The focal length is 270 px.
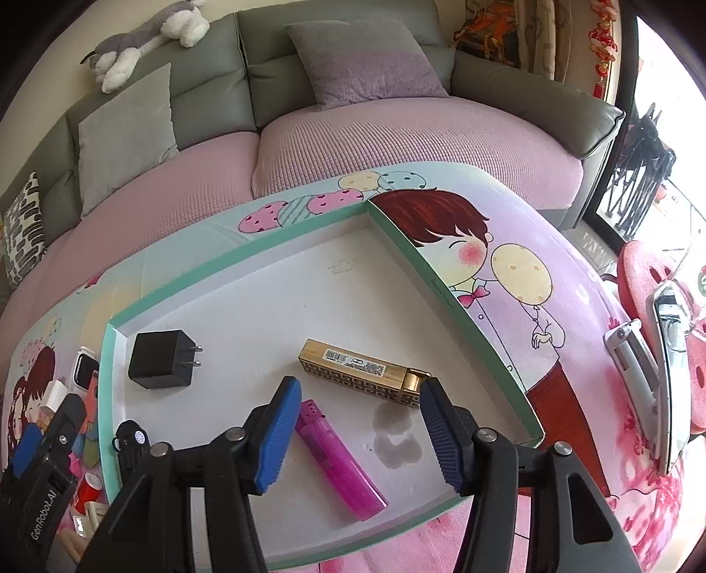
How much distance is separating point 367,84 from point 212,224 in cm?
60.6

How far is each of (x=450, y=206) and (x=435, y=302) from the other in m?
0.13

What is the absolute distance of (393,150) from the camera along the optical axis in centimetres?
38.8

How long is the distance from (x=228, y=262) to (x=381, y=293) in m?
0.14

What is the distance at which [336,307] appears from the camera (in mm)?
207

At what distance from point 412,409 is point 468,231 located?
174mm

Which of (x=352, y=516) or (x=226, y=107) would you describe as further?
(x=226, y=107)

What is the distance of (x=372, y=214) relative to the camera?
0.24 meters

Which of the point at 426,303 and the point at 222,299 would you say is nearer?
the point at 426,303

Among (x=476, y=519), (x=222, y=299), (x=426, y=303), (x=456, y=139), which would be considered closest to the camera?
(x=476, y=519)

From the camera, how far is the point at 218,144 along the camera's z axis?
0.57 m

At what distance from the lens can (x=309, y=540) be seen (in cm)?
11.8

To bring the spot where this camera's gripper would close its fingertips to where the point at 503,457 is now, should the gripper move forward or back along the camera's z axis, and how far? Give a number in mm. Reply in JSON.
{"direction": "back", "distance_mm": 67}

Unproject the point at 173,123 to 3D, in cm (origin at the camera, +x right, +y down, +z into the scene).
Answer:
(-57.3, -58.6, 54.2)

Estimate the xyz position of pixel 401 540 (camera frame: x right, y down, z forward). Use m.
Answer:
(0.025, 0.133, 0.114)

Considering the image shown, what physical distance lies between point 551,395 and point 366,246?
196 mm

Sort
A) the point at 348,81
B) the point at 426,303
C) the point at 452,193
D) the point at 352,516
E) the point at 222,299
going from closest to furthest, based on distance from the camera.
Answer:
1. the point at 352,516
2. the point at 426,303
3. the point at 222,299
4. the point at 452,193
5. the point at 348,81

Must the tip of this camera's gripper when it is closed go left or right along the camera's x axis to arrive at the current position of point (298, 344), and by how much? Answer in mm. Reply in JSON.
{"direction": "left", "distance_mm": 44}

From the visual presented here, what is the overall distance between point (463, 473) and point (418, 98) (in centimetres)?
85.1

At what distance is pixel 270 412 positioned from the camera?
0.285 feet

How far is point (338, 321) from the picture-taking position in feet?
0.65

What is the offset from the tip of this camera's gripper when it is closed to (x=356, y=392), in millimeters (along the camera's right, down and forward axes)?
(-2, 16, 39)

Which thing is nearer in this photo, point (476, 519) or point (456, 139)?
point (476, 519)

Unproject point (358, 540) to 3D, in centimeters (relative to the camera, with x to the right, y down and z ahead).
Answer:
(0.1, 12.0, 10.4)

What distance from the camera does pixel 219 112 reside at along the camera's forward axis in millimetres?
603

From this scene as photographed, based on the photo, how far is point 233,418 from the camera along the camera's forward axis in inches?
6.44

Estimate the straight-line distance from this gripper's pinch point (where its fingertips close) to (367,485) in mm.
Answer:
61
